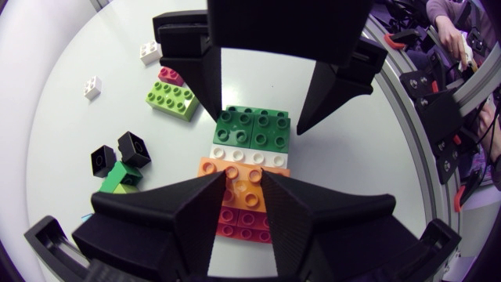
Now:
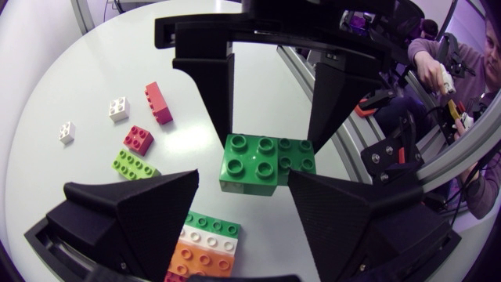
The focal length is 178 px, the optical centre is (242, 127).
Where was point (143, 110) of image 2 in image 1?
hidden
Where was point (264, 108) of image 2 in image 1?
hidden
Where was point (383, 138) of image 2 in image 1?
[416, 69]
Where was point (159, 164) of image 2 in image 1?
hidden
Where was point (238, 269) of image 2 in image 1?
hidden
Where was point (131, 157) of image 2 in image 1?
[168, 85]
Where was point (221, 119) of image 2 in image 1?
moved
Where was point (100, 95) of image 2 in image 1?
[127, 48]
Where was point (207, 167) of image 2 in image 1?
[252, 89]
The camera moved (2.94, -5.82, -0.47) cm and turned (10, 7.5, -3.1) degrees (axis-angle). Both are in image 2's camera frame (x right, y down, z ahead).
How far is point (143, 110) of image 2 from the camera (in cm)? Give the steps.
In image 1: hidden, so can't triangulate
Depth ≈ 25.7 cm
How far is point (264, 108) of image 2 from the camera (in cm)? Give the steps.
In image 1: hidden, so can't triangulate
Depth ≈ 27.3 cm
